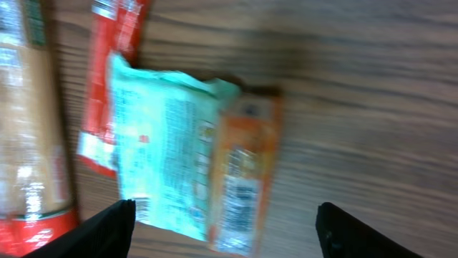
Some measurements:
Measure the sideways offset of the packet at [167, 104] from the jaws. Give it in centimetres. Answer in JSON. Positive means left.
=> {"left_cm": 3.2}
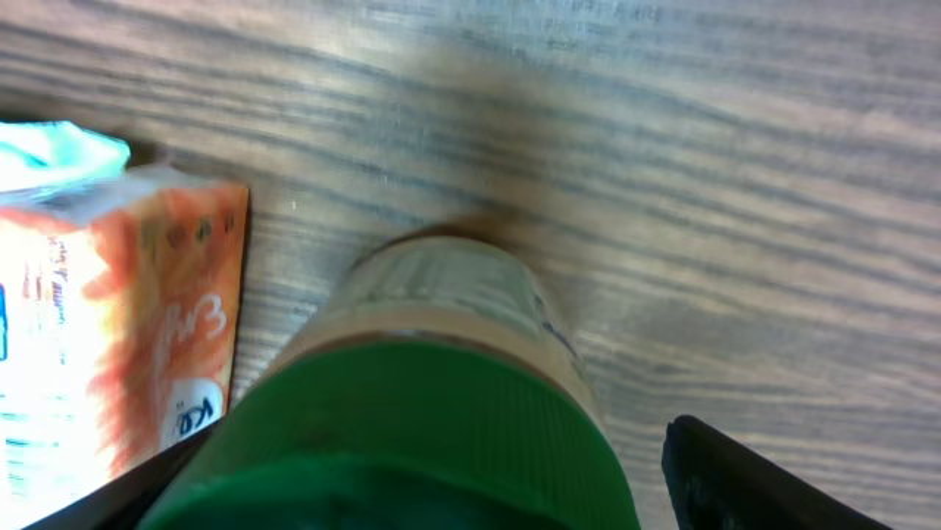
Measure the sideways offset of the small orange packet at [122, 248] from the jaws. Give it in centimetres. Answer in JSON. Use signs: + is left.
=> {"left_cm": 5.9}
